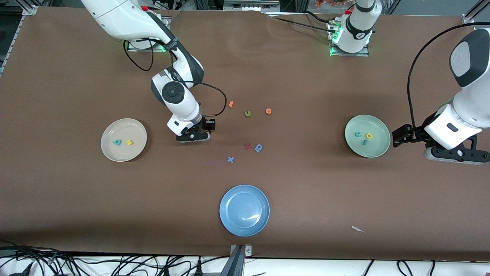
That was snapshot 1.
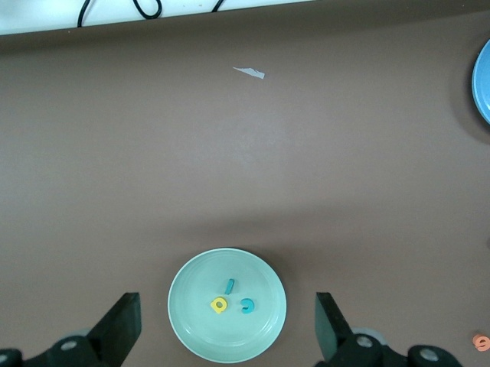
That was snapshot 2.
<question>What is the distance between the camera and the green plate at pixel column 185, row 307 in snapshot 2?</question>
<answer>Maybe 51.0 centimeters.</answer>
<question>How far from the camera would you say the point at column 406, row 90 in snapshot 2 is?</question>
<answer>Somewhere near 49.5 centimeters.</answer>
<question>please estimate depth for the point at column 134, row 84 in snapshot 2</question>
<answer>I'd estimate 50.4 centimeters.</answer>
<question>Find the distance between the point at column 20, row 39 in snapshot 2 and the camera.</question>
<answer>About 50.5 centimeters from the camera.</answer>
